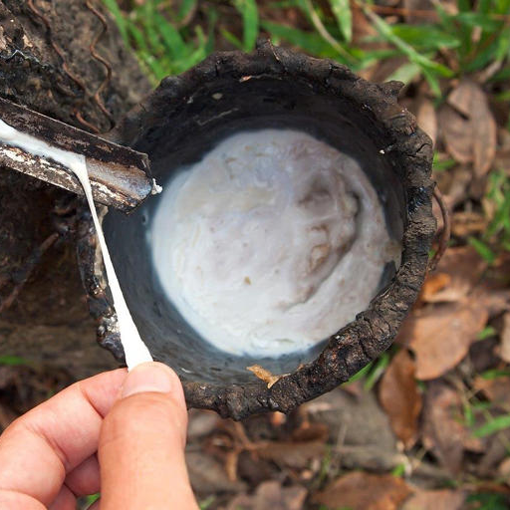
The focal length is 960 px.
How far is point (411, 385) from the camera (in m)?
0.459
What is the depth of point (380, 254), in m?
0.355
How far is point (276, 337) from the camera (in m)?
0.360
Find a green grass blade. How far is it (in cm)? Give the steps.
Pixel: (407, 47)
Opposite edges: (364, 11), (450, 77)
Span in pixels = √((450 - 364)² + (77 - 11)²) = 108 px
Real span ≈ 5.0 cm
Depth = focal length × real span / span in pixels = 960 × 5.0 / 108 = 44.4 cm
